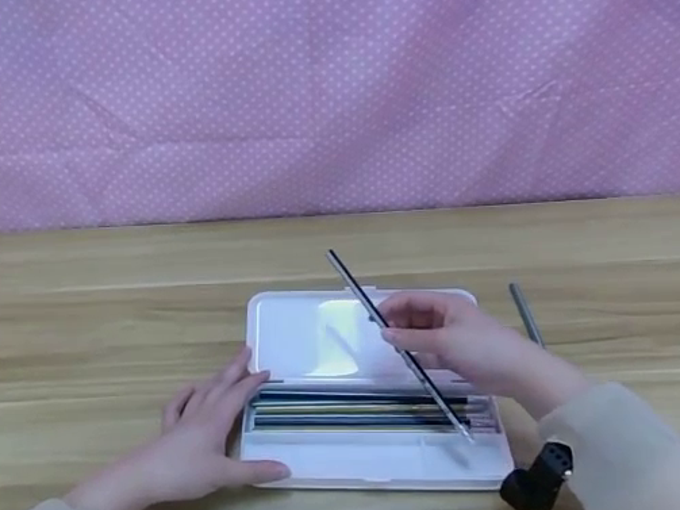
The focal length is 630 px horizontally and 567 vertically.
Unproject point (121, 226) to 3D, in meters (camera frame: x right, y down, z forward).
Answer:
(-0.257, -0.037, 0.711)

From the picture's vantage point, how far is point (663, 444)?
14.78 inches

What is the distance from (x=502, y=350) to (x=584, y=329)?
20.7 cm

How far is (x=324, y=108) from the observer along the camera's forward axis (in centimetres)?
61.9

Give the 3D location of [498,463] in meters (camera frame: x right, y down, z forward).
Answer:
(0.116, 0.172, 0.496)

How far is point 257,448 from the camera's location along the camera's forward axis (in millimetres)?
484

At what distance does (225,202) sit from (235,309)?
0.513 ft

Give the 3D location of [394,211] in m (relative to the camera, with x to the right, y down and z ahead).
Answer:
(0.063, -0.058, 0.751)

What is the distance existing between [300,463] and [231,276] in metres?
0.239

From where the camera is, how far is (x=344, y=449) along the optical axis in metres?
0.492

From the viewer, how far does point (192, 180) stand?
0.678 metres

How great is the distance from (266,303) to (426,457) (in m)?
0.190

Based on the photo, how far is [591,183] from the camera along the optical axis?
2.449 feet

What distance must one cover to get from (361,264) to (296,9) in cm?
28.6

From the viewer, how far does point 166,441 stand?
441 mm

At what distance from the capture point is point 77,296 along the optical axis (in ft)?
2.012

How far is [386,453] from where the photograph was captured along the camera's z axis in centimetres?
49.3

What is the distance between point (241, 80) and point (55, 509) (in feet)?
1.452
